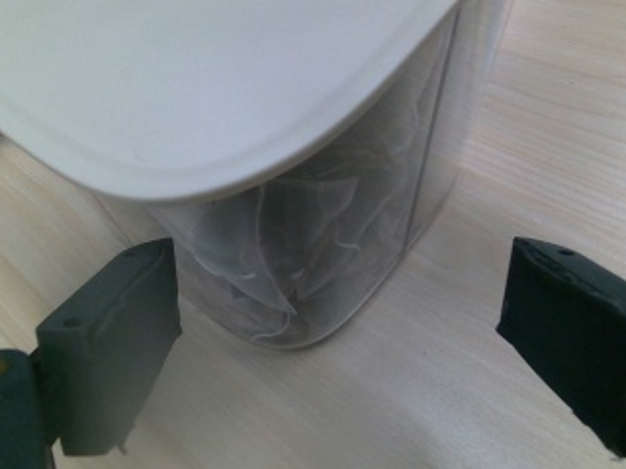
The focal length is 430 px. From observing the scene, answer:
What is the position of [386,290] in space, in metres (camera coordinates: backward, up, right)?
(-0.186, -0.024, 0.032)

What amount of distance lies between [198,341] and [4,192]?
0.160m

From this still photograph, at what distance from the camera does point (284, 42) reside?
0.096m

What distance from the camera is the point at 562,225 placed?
0.654ft

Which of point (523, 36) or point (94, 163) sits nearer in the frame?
point (94, 163)

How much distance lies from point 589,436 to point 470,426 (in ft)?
0.130

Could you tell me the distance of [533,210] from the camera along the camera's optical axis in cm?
20.6

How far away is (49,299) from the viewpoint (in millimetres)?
195

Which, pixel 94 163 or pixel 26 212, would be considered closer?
pixel 94 163

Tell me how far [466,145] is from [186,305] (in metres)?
0.168

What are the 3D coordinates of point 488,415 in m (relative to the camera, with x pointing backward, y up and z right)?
(-0.154, -0.065, 0.063)

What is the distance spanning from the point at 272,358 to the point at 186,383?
0.035 metres

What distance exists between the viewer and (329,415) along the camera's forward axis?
0.157 meters

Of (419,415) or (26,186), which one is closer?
(419,415)

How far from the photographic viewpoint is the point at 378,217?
0.443 feet

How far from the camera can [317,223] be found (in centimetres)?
11.3

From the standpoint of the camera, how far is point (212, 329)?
0.180m

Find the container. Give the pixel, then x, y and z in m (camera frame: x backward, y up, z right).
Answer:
(300, 256), at (-0.119, -0.006, -0.004)
